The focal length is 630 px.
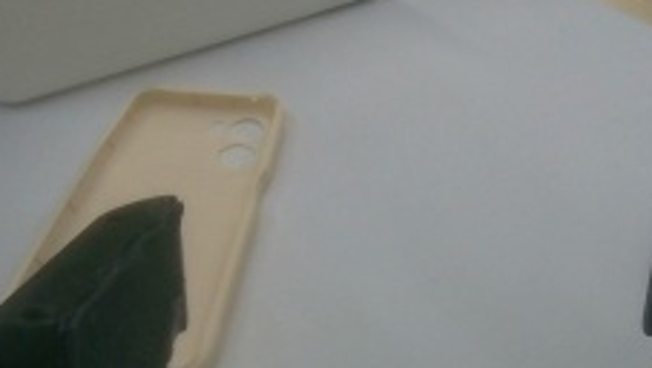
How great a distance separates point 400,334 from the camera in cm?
22.7

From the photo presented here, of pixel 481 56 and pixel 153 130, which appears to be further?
pixel 481 56

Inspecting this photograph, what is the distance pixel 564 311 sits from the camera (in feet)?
0.76

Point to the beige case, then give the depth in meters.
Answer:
(196, 168), 0.296 meters

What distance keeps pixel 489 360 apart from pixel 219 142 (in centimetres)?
16.6

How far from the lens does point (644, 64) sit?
0.37 m

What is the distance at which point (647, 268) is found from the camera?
0.25 metres

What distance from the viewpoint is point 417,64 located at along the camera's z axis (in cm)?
36.4

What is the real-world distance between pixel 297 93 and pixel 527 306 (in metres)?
0.17

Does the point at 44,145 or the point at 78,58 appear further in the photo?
the point at 78,58

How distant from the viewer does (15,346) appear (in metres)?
0.06

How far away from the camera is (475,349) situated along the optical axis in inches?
8.73

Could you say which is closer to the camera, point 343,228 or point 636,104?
point 343,228

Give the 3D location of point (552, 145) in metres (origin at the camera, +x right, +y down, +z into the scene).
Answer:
(0.114, -0.020, 0.309)

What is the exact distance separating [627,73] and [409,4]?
147mm

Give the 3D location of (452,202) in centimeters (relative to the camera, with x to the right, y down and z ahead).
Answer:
(5.7, 0.8, 27.8)

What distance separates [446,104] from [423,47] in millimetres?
60

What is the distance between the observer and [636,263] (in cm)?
25.1
